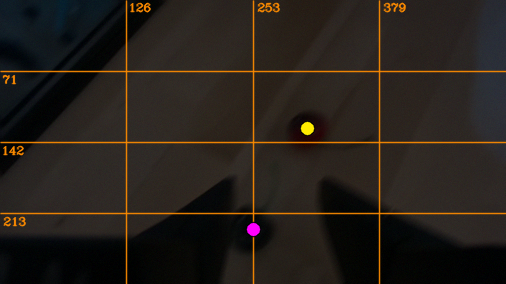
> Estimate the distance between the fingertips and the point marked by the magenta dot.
around 3.7 cm
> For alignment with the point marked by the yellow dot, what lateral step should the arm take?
right by 2.1 cm
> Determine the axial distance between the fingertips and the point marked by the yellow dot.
around 5.1 cm
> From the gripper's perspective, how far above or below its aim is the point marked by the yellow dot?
up by 1.3 cm
